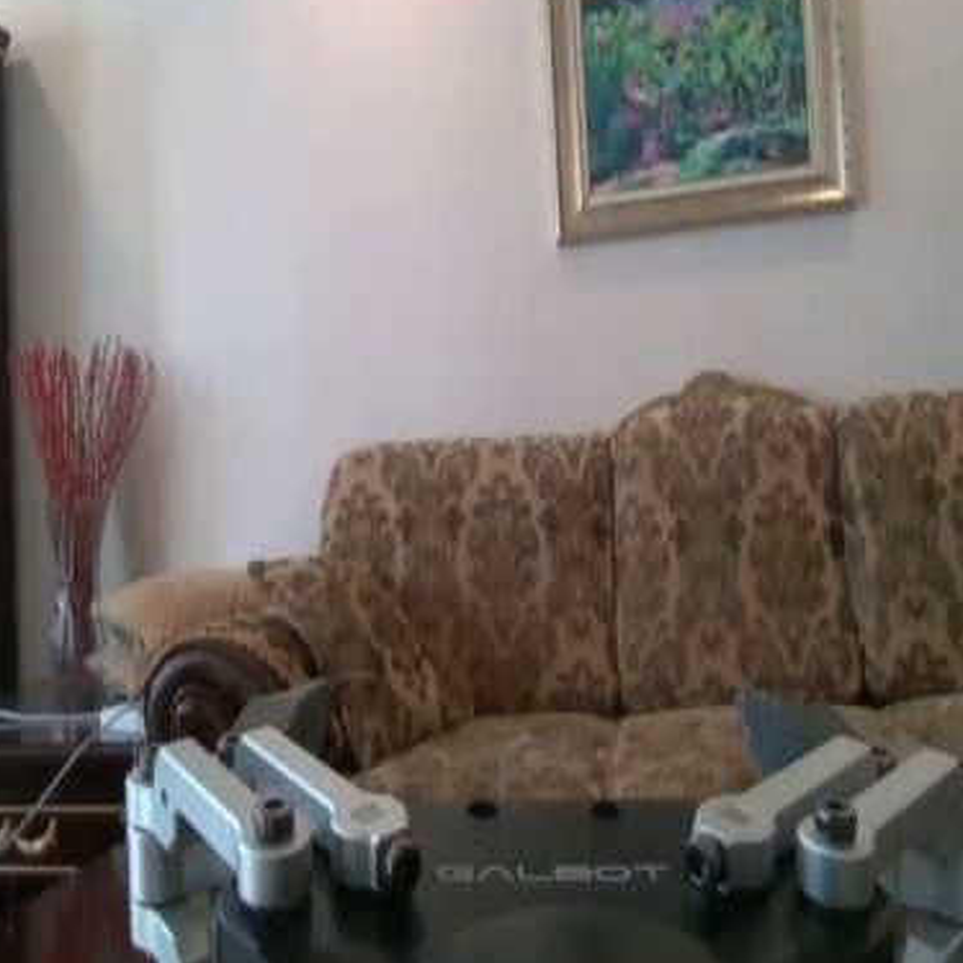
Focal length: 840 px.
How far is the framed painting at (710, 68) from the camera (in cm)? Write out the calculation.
Real size ≈ 76.2 cm
Edges: (554, 79), (842, 60)
Apparent size = √((842 - 554)² + (79 - 60)²) = 289 px
Depth = focal length × real size / apparent size = 840 × 76.2 / 289 = 221.5 cm
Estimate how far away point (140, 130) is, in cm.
262.0
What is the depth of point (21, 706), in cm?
202.3
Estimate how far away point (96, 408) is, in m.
2.499
